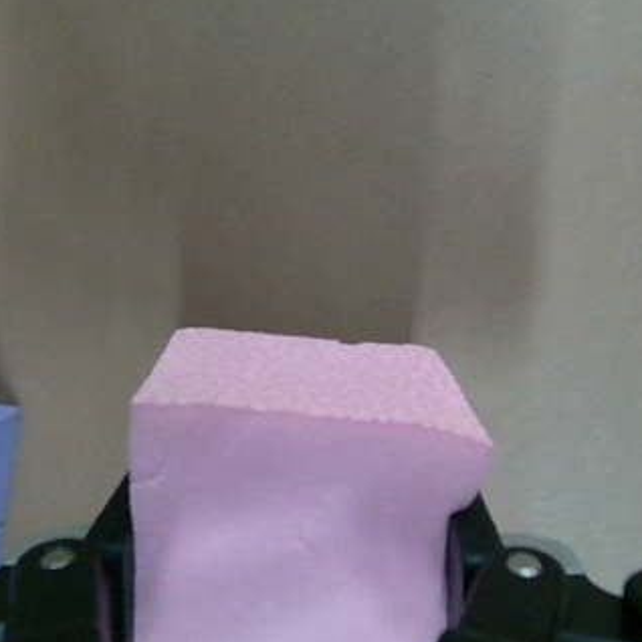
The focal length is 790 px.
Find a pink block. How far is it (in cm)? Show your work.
Pixel: (299, 406)
Endpoints: (131, 512), (444, 525)
Size in the image = √((444 - 131)² + (525 - 512)²) = 313 px
Physical size ≈ 5.0 cm
Distance = focal length × physical size / size in the image = 790 × 5.0 / 313 = 12.6 cm
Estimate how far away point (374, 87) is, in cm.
21.0
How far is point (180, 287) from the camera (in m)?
0.216
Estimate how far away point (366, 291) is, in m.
0.211
